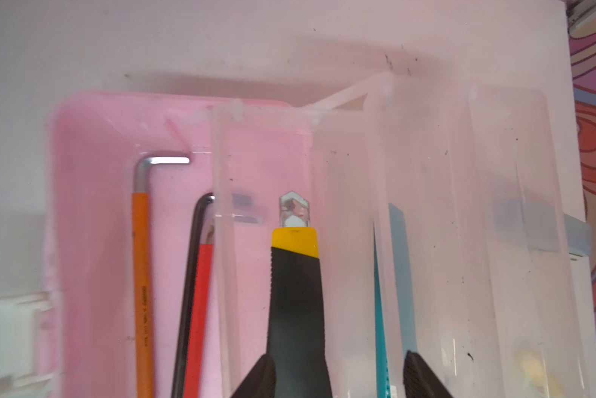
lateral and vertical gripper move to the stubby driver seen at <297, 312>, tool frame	Left by 2.1 cm, then down by 2.5 cm.
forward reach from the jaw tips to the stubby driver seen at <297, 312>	5.1 cm.
